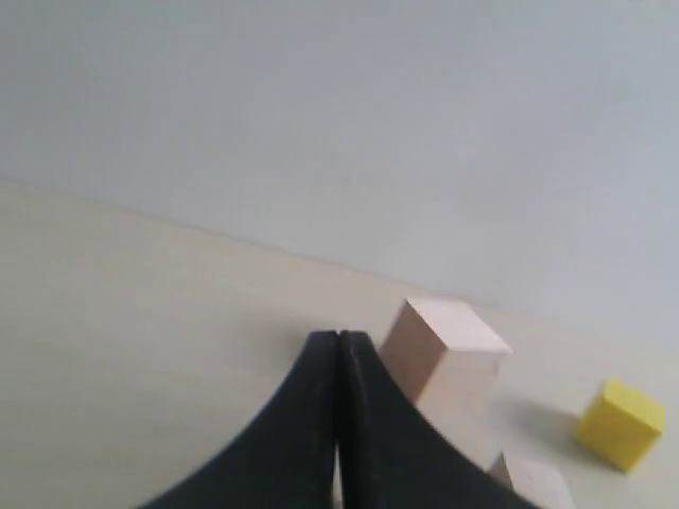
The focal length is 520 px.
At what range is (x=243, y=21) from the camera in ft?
1.881

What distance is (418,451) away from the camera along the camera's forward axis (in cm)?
7.2

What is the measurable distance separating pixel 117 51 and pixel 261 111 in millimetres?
166

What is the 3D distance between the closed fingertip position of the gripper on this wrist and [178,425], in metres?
0.305

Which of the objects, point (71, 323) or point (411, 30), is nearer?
point (71, 323)

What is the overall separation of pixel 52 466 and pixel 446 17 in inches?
21.81

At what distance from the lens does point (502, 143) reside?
2.189 feet

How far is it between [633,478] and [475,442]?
0.171 meters

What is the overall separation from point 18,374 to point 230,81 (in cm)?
37.0

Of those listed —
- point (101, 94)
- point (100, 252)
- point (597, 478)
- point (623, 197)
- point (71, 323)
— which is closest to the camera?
point (71, 323)

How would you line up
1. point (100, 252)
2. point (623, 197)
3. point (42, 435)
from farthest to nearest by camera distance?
point (623, 197) → point (100, 252) → point (42, 435)

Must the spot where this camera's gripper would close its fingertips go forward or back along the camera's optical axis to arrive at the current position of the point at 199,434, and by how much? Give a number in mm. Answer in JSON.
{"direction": "forward", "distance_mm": 260}

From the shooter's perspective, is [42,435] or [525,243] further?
[525,243]

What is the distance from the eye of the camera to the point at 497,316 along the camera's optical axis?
29.65 inches

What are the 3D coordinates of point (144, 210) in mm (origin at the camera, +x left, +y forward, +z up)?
(241, 657, 25)

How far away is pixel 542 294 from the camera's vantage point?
2.564ft

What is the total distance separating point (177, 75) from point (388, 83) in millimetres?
242

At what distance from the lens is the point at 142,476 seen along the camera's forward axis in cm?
33.4

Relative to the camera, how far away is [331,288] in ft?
2.133

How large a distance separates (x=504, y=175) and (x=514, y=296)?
7.75 inches

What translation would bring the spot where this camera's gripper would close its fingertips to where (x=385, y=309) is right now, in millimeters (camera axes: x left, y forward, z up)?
(-59, 531, -66)

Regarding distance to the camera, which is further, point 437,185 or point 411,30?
point 437,185

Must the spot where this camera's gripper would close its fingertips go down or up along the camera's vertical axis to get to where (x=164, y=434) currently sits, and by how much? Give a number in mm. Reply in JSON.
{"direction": "down", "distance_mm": 111}

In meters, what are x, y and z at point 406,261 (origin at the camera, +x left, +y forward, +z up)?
(-0.097, 0.730, -0.043)

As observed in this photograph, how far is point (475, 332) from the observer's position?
501 millimetres

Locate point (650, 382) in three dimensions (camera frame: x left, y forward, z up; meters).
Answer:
(-0.432, 0.727, -0.209)

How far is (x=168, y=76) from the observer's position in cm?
59.1
